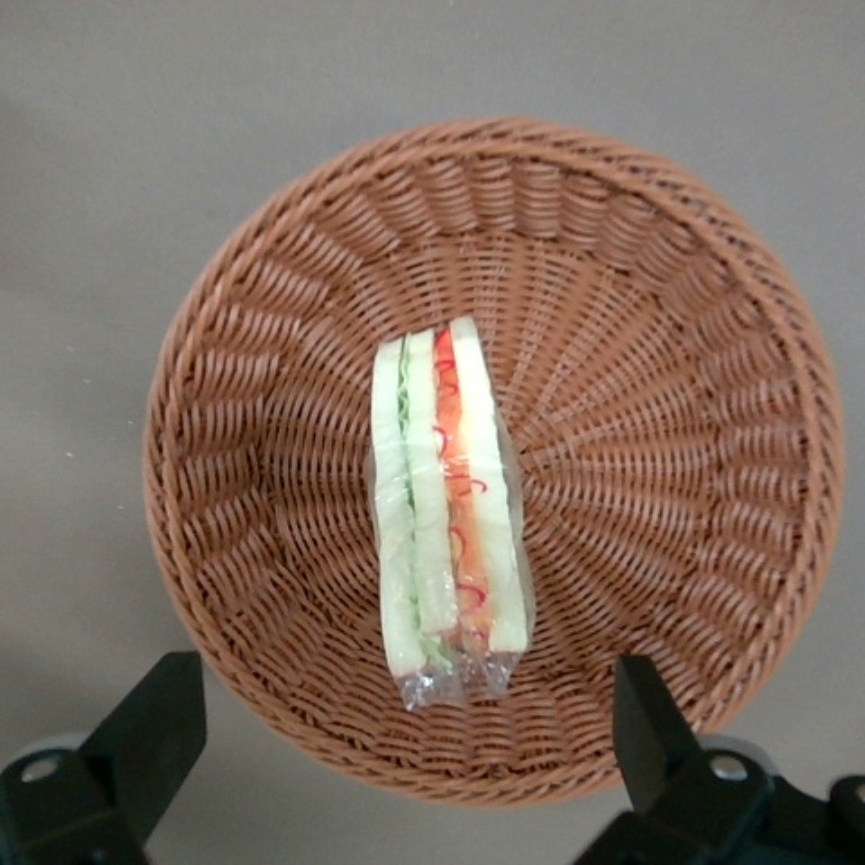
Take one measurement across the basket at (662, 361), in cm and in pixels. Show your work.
Actual size: about 29.0 cm
Opposite edges: (186, 624), (797, 296)
Size in the image = sqrt((797 - 186)^2 + (624 - 296)^2) = 693 px
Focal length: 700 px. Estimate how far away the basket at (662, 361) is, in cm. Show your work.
Distance from the camera = focal length * actual size / size in the image = 700 * 29.0 / 693 = 29.3 cm
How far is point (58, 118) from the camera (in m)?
0.33
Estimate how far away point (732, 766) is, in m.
0.10
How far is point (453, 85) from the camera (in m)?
0.32
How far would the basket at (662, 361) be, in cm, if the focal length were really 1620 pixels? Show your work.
Distance from the camera = focal length * actual size / size in the image = 1620 * 29.0 / 693 = 67.8 cm
